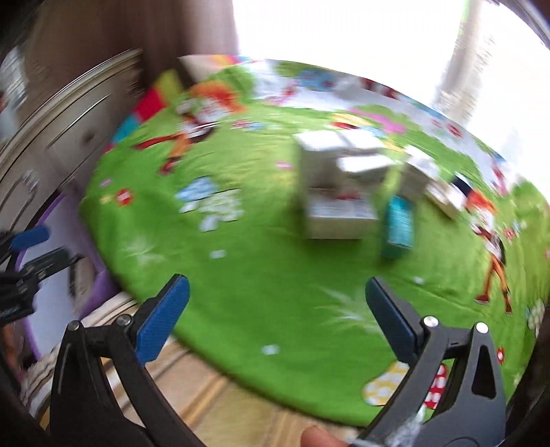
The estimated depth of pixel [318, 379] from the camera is 5.6 inches.
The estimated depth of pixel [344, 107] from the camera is 17.3 inches.
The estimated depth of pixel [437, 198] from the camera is 10.1 inches.
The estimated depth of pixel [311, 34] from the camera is 16.9 inches.
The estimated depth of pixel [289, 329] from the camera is 6.8 inches.
